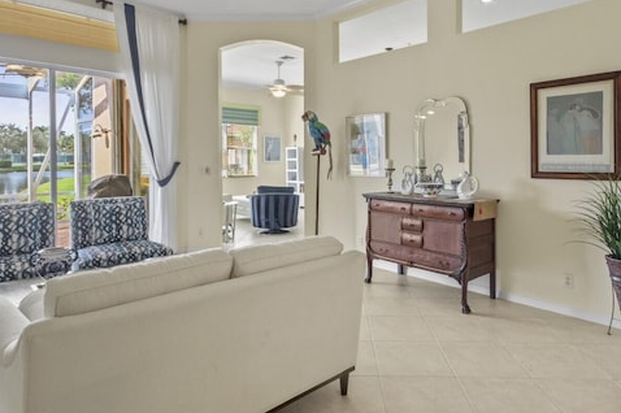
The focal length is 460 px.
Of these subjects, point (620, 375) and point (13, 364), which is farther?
point (620, 375)

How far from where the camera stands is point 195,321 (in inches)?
65.5

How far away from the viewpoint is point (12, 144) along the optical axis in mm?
5166

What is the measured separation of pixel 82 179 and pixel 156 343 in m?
4.89

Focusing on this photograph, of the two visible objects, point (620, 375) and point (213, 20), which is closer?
point (620, 375)

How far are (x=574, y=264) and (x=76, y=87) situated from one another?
18.4 feet

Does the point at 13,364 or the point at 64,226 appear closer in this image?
the point at 13,364

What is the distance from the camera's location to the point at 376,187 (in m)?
5.20

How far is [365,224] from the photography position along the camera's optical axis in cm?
533

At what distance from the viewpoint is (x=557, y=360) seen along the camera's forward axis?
110 inches

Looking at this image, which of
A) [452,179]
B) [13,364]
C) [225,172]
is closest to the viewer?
[13,364]

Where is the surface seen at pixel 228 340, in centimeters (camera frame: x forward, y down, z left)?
(178, 52, 32)

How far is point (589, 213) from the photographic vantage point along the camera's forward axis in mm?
3427

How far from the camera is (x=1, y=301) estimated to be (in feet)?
5.89

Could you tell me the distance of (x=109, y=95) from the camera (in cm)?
607

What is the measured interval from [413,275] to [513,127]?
6.09 feet

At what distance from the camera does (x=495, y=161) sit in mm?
4039

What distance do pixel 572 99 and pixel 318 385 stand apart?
9.55ft

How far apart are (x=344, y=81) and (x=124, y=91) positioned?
296 centimetres

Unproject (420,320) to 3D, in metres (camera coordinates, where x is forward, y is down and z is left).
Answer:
(3.57, 0.90, -0.87)

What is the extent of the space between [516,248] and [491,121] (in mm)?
1157

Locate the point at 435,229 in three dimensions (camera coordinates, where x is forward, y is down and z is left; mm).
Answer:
(3929, 199, -1095)

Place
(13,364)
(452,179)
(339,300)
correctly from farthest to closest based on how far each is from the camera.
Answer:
(452,179) → (339,300) → (13,364)
